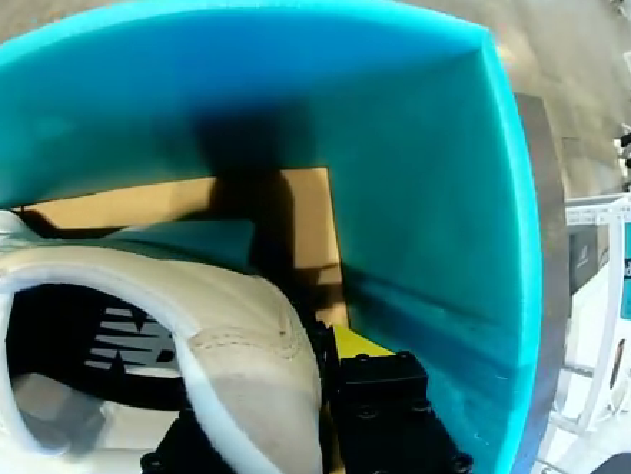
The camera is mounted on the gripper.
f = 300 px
Q1. Which one's nearer, pixel (x=299, y=219) or pixel (x=528, y=361)? Tell me briefly.
A1. The closer one is pixel (x=528, y=361).

Q2. I need the actual distance from pixel (x=437, y=96) to pixel (x=414, y=367), not the on-screen one. Tell me briefly.
A2. 8.2cm or so.

Q3. how far is it pixel (x=458, y=258) to pixel (x=299, y=219)
Tell me briefly.
A3. 11.2cm or so.

